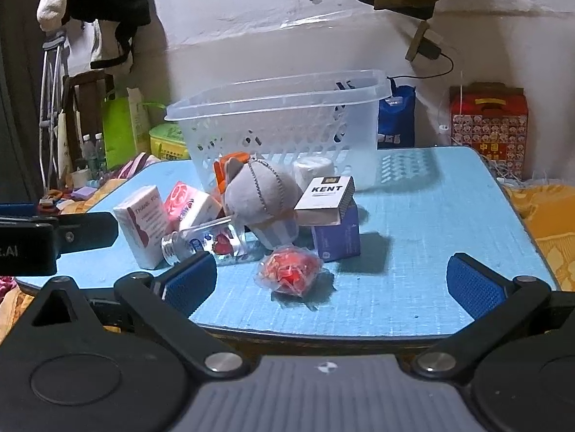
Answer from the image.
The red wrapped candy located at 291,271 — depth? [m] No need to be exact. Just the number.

0.27

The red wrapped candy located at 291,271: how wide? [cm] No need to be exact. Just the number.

5

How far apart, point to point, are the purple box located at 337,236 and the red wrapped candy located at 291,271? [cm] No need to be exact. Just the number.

6

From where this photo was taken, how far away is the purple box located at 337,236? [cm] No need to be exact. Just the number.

31

